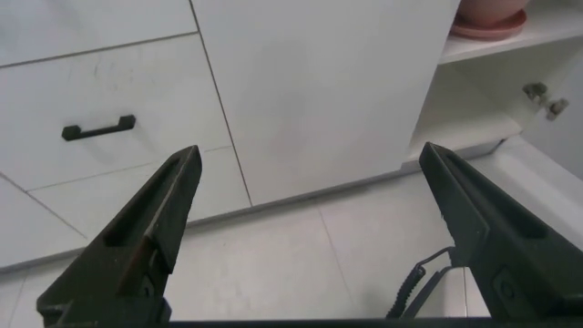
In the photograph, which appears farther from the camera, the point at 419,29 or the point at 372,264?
the point at 372,264

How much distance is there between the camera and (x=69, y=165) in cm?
49.1

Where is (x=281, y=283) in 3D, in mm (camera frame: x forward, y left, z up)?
(710, 18, -278)

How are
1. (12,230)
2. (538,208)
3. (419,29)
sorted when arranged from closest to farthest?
(419,29) → (12,230) → (538,208)

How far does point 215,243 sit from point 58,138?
43.9cm

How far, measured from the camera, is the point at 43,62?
364 mm

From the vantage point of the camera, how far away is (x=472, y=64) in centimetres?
90.5

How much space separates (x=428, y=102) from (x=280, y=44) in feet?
2.110

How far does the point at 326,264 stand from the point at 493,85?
70.8 centimetres

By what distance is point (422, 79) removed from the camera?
557 millimetres

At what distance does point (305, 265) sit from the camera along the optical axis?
2.411 ft

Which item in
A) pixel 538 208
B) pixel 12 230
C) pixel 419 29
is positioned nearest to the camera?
pixel 419 29

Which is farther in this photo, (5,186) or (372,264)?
(372,264)

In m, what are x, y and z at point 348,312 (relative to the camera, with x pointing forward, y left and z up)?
(0.664, -0.133, -0.327)

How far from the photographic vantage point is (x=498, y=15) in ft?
1.881

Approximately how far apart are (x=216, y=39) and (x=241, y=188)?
13.22 inches

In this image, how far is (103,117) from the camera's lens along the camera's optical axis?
441mm

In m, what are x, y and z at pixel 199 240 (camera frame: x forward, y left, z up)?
(0.783, 0.238, -0.193)

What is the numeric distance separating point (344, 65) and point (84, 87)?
1.259 feet

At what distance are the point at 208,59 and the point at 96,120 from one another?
19.5cm

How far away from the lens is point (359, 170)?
0.726 metres

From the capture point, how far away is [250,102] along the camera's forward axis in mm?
488

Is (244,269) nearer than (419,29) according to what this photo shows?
No
